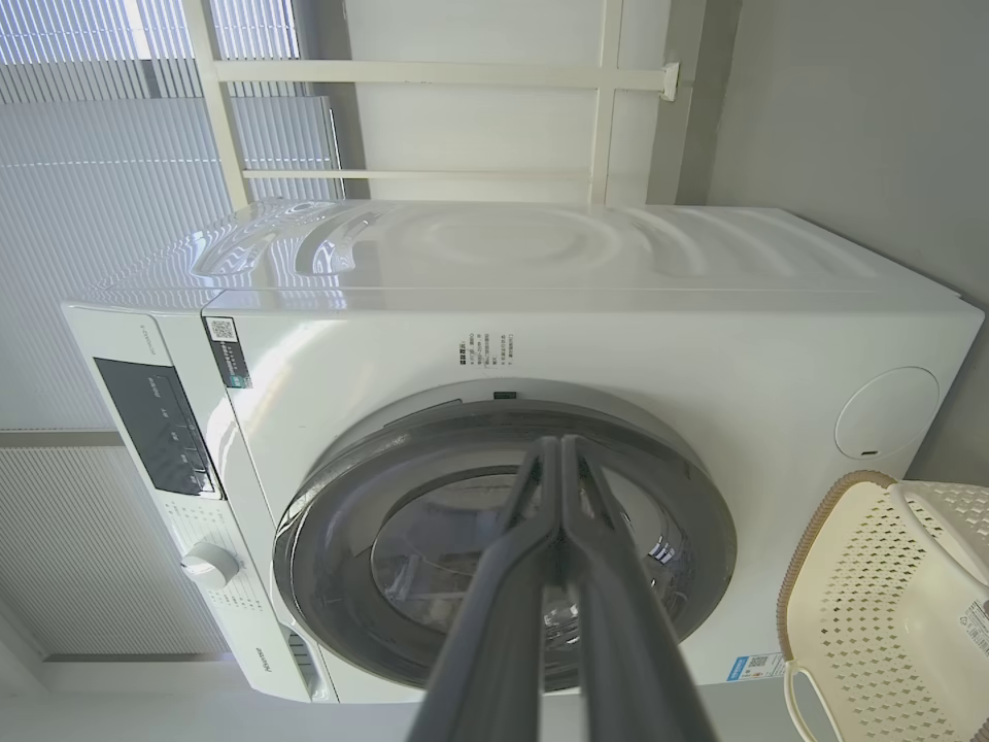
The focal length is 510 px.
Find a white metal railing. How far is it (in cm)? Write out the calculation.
Pixel: (602, 78)
Edges: (205, 104), (613, 104)
Span in the image = 613 − 205 = 408 px
Real span ≈ 68.8 cm
Distance = focal length × real span ÷ span in the image = 510 × 68.8 ÷ 408 = 86.0 cm
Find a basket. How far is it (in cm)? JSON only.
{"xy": [959, 625], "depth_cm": 47.2}
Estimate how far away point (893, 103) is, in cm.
53.7
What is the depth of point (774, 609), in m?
0.620
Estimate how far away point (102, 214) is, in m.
0.937
